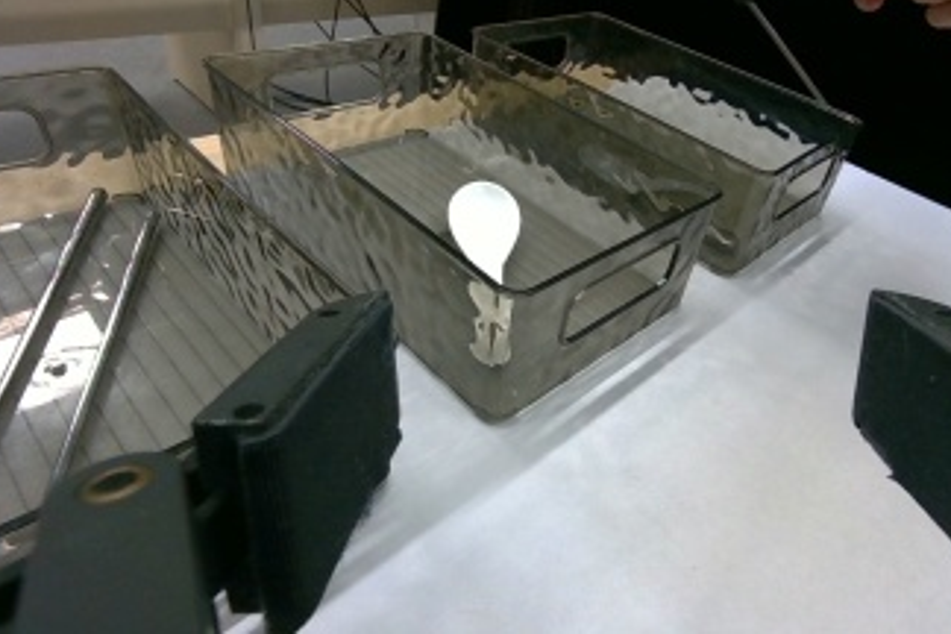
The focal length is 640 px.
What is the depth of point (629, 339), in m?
0.34
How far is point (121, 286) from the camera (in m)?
0.30
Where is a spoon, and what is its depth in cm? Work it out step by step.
Location: (485, 215)
Opposite edges: (453, 233), (518, 233)
Apparent span = 518 - 453 = 65 px
True span ~ 3.7 cm
Distance = focal length * true span / apparent span = 640 * 3.7 / 65 = 36.4 cm
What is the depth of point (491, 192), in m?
0.39
